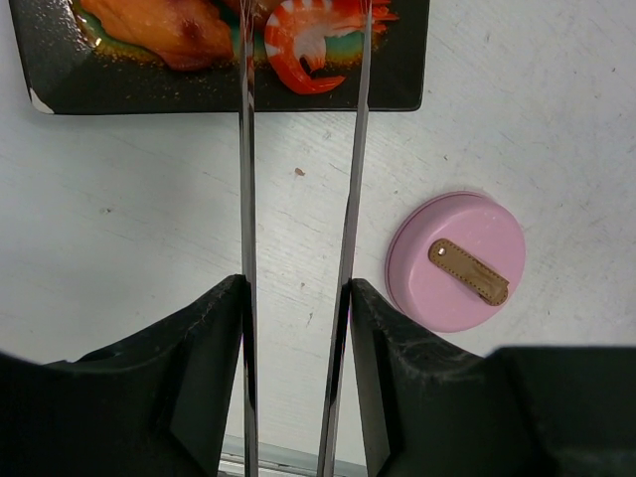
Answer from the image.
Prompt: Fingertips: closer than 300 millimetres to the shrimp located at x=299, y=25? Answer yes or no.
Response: yes

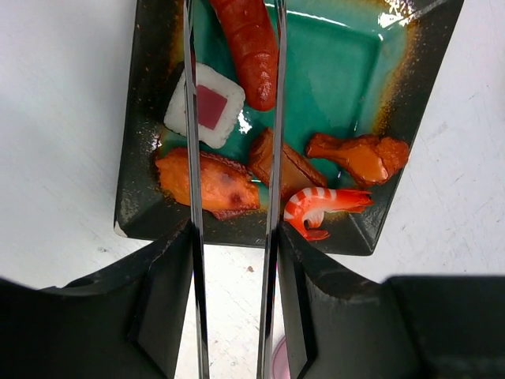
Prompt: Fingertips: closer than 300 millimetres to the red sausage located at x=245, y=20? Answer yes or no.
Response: yes

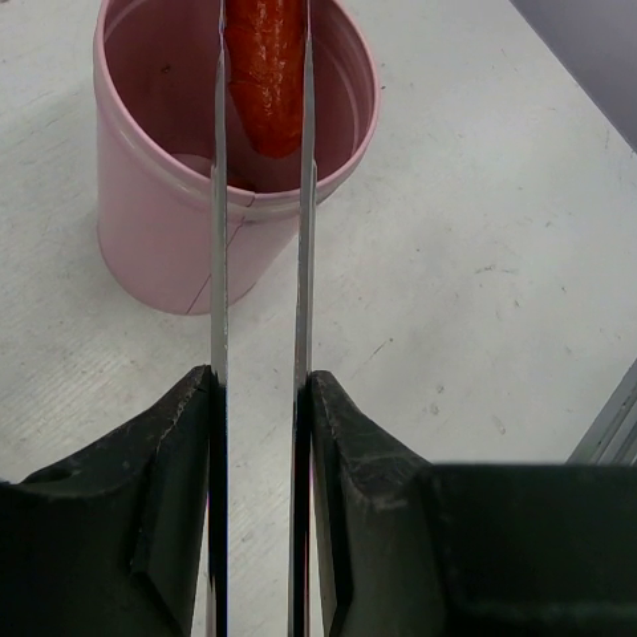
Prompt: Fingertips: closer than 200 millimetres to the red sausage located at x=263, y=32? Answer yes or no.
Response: yes

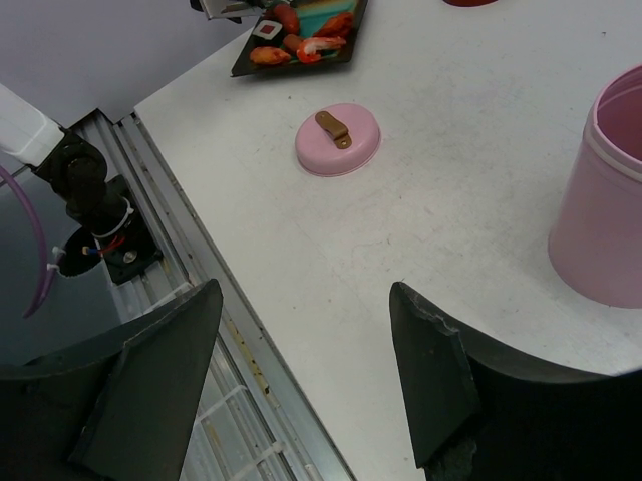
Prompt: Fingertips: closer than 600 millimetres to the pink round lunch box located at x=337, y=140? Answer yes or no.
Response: yes

